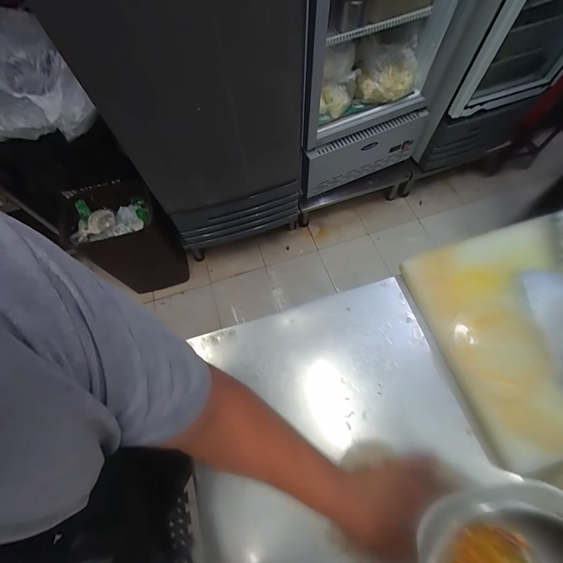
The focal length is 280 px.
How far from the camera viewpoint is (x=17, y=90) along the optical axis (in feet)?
2.15

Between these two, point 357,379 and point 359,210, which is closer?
point 357,379

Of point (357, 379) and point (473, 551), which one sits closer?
point (473, 551)

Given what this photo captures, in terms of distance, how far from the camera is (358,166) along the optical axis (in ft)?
4.19

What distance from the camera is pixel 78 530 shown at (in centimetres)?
17.5

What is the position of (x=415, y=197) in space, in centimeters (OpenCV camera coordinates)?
(73.5, -46.1, 154.1)

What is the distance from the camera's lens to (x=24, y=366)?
12.2 centimetres

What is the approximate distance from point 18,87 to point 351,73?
0.95 m

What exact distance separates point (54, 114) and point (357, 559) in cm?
107.2

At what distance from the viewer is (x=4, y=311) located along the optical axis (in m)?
0.12

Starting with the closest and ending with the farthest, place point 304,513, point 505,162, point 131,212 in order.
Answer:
point 304,513
point 131,212
point 505,162

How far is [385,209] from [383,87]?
689 millimetres

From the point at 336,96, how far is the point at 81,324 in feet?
3.80

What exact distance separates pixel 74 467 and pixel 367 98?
4.172 ft

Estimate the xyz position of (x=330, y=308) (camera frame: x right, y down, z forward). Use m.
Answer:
(0.086, 0.048, 0.497)

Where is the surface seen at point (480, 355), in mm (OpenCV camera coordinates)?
(309, 114, 438)

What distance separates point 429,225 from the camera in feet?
4.85

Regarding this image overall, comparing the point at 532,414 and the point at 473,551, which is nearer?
the point at 473,551

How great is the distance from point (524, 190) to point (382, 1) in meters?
1.25

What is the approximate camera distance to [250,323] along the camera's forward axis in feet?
1.62

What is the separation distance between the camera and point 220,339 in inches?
19.09

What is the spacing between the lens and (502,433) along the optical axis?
0.40 metres

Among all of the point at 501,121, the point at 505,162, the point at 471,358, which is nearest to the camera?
the point at 471,358
